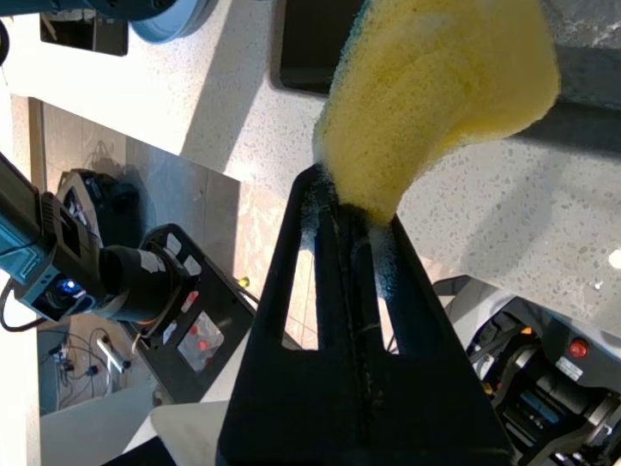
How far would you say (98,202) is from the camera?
2391 mm

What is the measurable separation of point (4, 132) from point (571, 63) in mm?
1086

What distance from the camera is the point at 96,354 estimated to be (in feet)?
10.655

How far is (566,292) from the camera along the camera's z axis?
13.73 inches

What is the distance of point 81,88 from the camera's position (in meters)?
0.818

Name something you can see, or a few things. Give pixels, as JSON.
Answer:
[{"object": "yellow-and-green sponge", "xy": [437, 59]}]

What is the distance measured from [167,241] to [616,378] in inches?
30.26

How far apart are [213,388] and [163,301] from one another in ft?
0.398

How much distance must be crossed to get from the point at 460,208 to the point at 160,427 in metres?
0.246

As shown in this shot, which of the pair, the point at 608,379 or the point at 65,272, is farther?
the point at 608,379

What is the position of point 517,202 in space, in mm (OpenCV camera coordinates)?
(133, -20, 361)

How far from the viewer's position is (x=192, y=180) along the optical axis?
2.216 meters

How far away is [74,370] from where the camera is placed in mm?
3506

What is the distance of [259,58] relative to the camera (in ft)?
1.701

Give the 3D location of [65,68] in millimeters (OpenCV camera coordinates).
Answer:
(-391, -263, 850)

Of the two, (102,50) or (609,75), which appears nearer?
(609,75)

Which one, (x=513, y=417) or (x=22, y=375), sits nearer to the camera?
(x=513, y=417)

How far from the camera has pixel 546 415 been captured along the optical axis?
1.040m
